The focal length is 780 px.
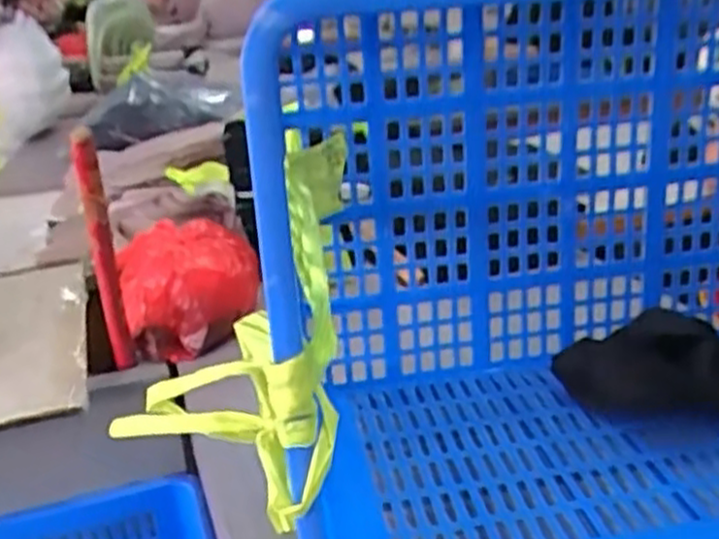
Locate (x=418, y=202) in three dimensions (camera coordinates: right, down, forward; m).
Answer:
(0.056, -0.064, 0.737)

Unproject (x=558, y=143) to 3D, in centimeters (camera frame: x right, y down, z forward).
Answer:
(19.9, -12.5, 77.7)

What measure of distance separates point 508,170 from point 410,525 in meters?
0.331

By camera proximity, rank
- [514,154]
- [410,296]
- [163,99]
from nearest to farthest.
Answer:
1. [514,154]
2. [410,296]
3. [163,99]

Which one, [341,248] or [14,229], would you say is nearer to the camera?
[341,248]

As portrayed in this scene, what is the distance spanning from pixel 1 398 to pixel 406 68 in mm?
543

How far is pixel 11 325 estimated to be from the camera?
1.017m

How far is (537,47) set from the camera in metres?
0.762

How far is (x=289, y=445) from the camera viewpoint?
46.9 cm

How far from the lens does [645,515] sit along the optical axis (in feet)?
1.988

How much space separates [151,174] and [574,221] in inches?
35.67

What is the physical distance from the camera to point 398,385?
79.5cm

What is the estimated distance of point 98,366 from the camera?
98.1 centimetres

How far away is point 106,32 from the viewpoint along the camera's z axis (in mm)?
2463

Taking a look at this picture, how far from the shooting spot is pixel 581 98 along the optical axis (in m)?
0.776

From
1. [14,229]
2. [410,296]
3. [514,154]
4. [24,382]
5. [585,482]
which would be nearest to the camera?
[585,482]

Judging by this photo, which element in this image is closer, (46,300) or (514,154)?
(514,154)

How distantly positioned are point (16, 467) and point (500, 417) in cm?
52.2

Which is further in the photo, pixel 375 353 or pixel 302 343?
pixel 375 353

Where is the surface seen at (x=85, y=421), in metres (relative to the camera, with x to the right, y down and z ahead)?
(-0.297, 0.165, 0.855)

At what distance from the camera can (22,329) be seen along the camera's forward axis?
1004 mm

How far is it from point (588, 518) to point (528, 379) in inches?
7.77

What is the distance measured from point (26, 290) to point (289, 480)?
74.7 cm
